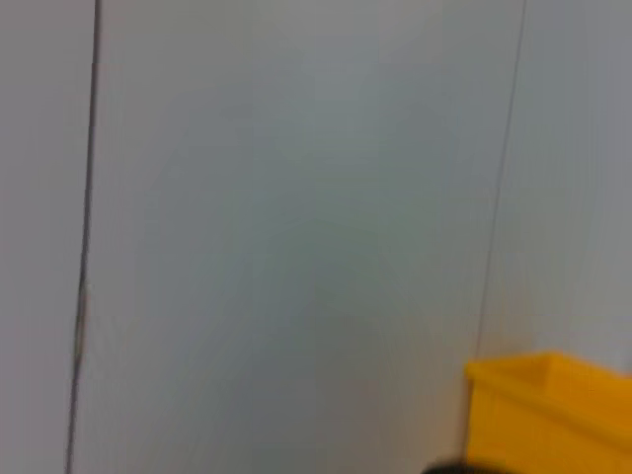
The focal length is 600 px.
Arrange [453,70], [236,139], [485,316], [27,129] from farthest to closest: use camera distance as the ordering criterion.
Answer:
[485,316] → [453,70] → [236,139] → [27,129]

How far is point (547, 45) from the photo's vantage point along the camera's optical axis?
600mm

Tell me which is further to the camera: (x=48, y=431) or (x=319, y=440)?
(x=319, y=440)

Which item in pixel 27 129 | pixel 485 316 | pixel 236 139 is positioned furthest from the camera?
pixel 485 316

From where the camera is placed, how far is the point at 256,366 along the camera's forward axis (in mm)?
432

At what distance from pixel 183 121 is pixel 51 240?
10.4 cm

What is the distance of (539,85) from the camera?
1.977 feet

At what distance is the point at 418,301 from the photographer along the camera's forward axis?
1.750 feet

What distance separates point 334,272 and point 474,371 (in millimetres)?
206

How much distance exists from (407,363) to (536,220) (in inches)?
8.85

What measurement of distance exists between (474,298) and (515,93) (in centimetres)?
20.1

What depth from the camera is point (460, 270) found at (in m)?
0.566

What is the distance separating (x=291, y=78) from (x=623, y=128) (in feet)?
1.650

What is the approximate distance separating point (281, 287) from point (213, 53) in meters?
0.167

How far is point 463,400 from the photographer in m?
0.596

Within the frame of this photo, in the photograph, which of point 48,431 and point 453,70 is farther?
point 453,70

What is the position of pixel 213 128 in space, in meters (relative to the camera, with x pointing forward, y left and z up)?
(0.383, 0.061, 0.071)

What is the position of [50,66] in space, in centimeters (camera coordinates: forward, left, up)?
(31.9, 13.6, 9.1)

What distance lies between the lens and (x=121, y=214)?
35.4 cm

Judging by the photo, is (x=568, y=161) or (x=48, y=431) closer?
(x=48, y=431)

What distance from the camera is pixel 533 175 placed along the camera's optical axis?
2.034 feet

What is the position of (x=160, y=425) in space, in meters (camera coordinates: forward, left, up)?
(0.391, 0.096, -0.120)

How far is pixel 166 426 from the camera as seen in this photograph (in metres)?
0.394
